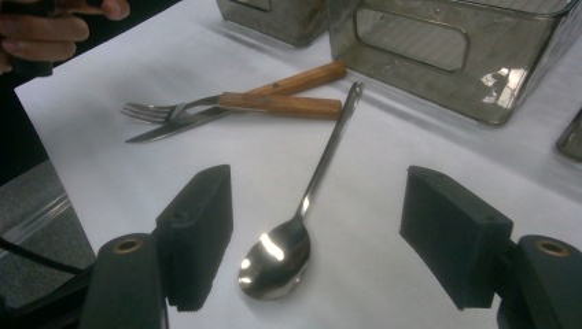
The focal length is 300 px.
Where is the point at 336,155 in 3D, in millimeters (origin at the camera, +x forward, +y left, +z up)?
(211, -33, 7)

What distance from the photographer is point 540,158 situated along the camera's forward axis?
17.9 cm

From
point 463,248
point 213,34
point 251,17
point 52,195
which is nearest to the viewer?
point 463,248

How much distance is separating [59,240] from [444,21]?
1.351 meters

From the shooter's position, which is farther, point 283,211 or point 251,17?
point 251,17

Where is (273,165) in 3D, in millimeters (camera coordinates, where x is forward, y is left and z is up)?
(217, 12, 0)

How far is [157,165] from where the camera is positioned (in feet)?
0.792

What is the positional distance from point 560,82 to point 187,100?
0.985ft

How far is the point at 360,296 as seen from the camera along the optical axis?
0.154 m

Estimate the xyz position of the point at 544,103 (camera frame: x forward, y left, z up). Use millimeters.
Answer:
(202, -174, 43)

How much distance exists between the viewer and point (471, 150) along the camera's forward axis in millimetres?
192

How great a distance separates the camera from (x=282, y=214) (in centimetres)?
19.2

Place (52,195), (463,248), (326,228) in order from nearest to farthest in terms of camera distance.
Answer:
1. (463,248)
2. (326,228)
3. (52,195)

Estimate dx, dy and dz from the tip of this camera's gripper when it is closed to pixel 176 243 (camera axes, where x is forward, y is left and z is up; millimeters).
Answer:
(-44, 35, -10)

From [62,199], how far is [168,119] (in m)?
1.226

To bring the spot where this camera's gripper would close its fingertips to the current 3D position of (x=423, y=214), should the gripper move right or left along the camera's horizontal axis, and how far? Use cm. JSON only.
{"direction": "right", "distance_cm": 3.0}

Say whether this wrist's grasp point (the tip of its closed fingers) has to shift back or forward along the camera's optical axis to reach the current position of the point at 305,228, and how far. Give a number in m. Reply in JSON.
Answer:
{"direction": "forward", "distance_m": 0.065}

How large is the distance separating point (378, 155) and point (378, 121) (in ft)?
0.107

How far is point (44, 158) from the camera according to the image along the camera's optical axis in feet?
3.847

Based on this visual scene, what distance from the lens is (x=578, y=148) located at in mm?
166

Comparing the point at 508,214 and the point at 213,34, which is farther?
the point at 213,34

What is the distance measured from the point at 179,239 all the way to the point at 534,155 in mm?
210

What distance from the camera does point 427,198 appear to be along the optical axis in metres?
0.085

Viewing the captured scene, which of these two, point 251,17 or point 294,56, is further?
point 251,17

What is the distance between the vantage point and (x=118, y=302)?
52mm

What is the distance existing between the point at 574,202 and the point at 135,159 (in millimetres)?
299

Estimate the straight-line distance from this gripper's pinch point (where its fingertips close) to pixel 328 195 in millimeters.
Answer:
83
